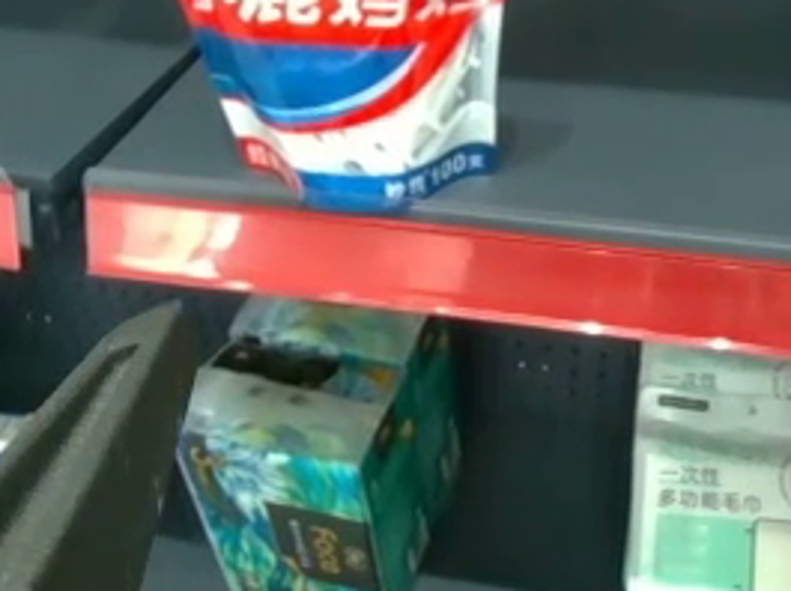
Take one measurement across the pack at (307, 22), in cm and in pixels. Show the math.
Actual size ≈ 12.1 cm
Edge pixels: (192, 22), (499, 22)
Apparent size = 499 − 192 = 307 px
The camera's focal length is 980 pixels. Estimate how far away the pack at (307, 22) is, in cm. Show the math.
Distance = focal length × actual size ÷ apparent size = 980 × 12.1 ÷ 307 = 38.6 cm
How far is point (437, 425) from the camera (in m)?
0.720
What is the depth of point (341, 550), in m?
0.625
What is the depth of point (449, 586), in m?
0.718
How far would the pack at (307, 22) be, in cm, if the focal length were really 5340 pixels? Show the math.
Distance = focal length × actual size ÷ apparent size = 5340 × 12.1 ÷ 307 = 210.5 cm
